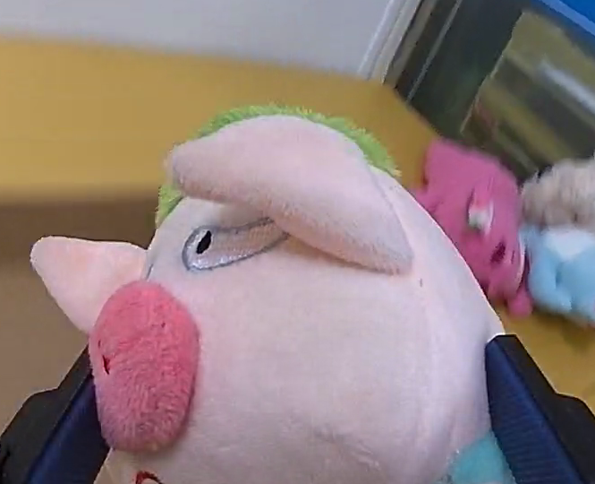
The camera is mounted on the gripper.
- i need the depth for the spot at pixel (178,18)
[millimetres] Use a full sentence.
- The z-distance from the camera to the spot at pixel (178,18) is 848 millimetres.
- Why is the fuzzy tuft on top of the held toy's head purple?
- The fuzzy tuft isn't purple; it is green.
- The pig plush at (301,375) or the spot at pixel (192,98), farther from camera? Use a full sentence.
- Of the two, the pig plush at (301,375) and the spot at pixel (192,98), the farther is the spot at pixel (192,98).
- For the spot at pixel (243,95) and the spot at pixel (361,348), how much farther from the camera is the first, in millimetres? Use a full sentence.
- How much farther the spot at pixel (243,95) is than the spot at pixel (361,348) from the camera: 757 millimetres.
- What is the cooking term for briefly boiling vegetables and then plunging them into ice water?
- Blanching
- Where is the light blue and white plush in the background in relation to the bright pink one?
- Right next to it
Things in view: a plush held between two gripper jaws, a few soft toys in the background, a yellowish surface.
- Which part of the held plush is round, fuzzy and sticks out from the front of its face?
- Snout
